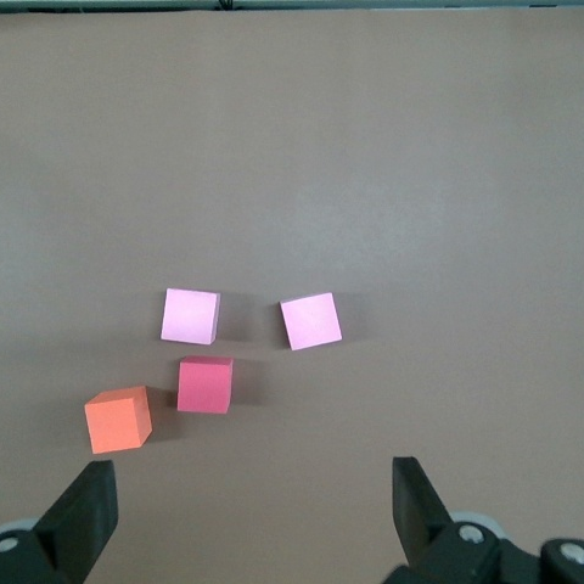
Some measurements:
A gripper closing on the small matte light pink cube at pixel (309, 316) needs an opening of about 2.5 inches.
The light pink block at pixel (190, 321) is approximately 2.5 inches in width.
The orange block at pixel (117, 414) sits 22.3 inches from the camera.
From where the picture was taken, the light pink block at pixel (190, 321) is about 22.3 inches away.
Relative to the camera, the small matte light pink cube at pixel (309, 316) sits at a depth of 22.4 inches.
